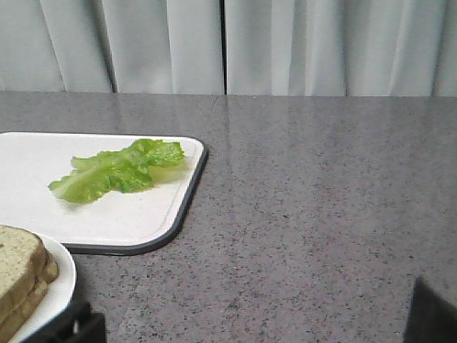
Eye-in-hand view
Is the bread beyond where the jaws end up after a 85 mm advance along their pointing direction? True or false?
True.
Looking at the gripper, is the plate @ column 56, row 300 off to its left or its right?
That's left.
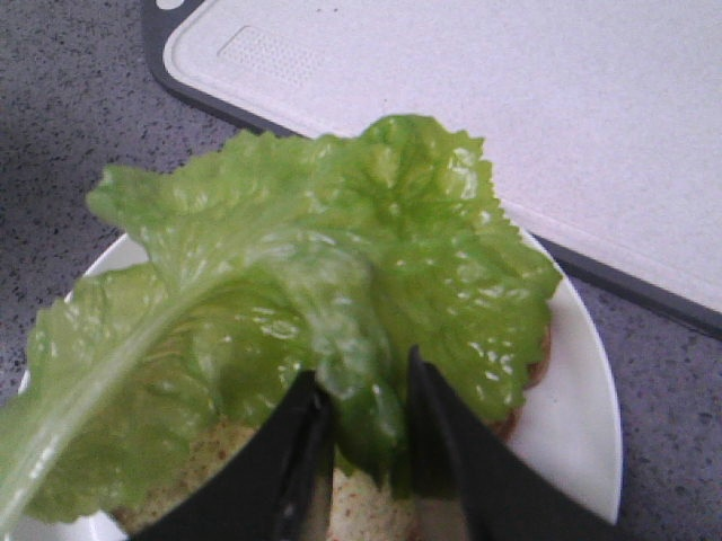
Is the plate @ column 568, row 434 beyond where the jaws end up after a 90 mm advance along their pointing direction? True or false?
False.
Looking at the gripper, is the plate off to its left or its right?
That's right.
